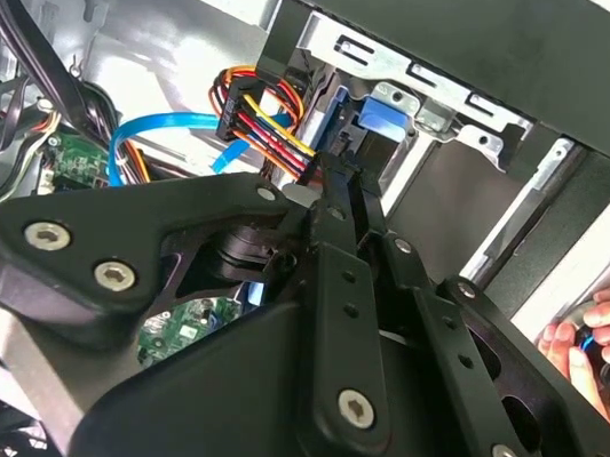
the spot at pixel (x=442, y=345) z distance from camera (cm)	8.5
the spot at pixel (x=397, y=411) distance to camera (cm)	7.6
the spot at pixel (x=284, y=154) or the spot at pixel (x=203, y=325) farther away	spot at pixel (x=203, y=325)
